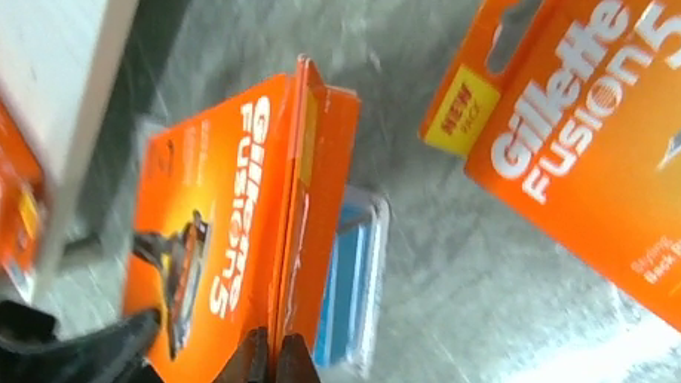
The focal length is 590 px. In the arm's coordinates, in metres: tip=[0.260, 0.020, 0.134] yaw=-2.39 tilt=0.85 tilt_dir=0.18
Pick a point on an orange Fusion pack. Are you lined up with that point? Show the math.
Orange Fusion pack: pixel (619, 138)
Where the gripper would land if lowered vertically: (504, 218)
Error right in the picture ~ 0.040 m
Error up in the picture ~ 0.042 m
Picture right, in the arm's axes = (cos(yaw), sin(yaw)) = (cos(-2.39), sin(-2.39)) = (-0.731, -0.683)
Picture up, in the arm's axes = (-sin(yaw), cos(yaw)) = (0.683, -0.731)
Move = error right * picture right + error up * picture up = 0.040 * (-0.731, -0.683) + 0.042 * (0.683, -0.731) = (-0.001, -0.058) m
Goal = tip + move = (0.260, 0.020) + (-0.001, -0.058) = (0.259, -0.038) m
Distance to move = sqrt((-0.001)**2 + (-0.058)**2) = 0.058 m
Lined up (within 0.02 m)? 0.058 >= 0.02, so no
